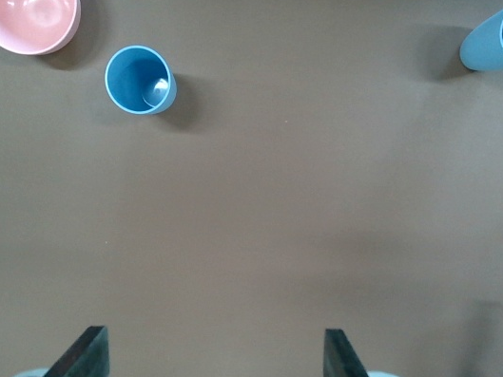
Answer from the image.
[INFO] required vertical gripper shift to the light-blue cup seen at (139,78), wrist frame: Up by 19.4 centimetres
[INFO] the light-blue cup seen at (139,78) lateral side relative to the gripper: Left
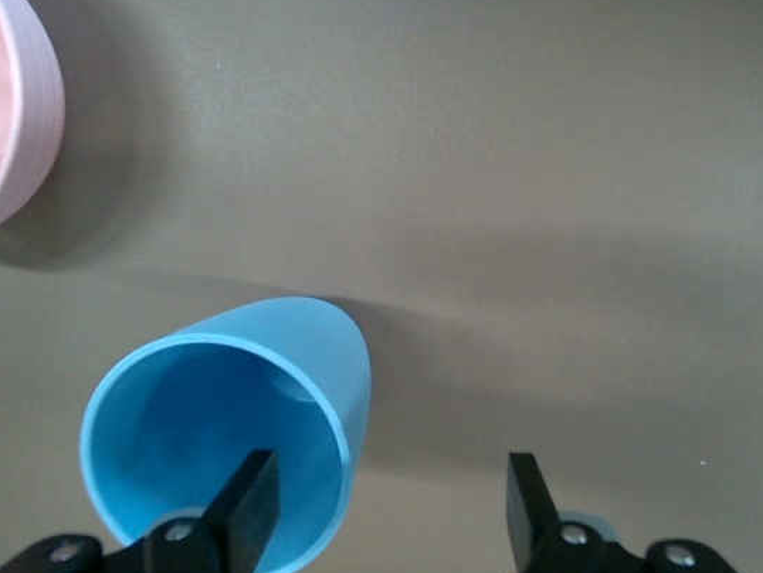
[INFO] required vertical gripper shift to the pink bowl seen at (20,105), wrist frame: Up by 11.5 centimetres
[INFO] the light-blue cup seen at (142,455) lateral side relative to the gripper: Left
